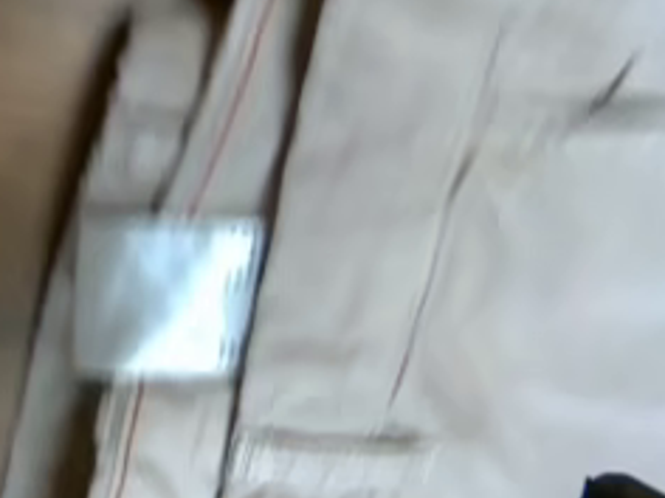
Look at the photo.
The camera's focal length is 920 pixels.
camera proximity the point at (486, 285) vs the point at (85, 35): point at (85, 35)
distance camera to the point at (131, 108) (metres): 0.226
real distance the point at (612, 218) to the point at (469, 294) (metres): 0.047
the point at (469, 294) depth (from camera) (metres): 0.266
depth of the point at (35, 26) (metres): 0.212
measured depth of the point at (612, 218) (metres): 0.276
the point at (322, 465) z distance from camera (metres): 0.259
